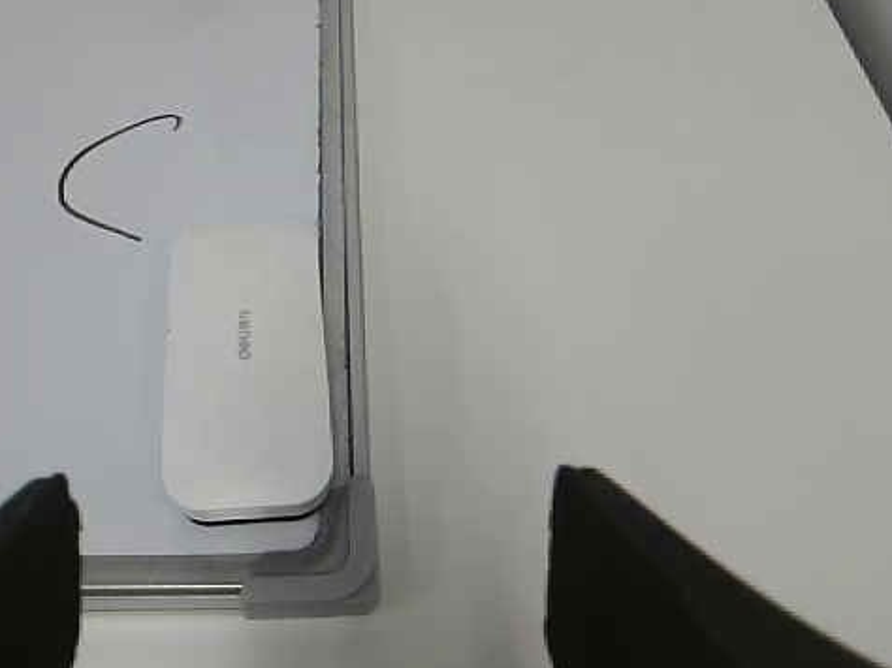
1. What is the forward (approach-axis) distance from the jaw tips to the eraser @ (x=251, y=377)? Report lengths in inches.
Around 9 inches forward.
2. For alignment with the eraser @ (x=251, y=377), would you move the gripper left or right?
Going by the photo, left.
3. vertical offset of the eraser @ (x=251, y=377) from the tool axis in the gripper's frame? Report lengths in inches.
Move 4 inches down.
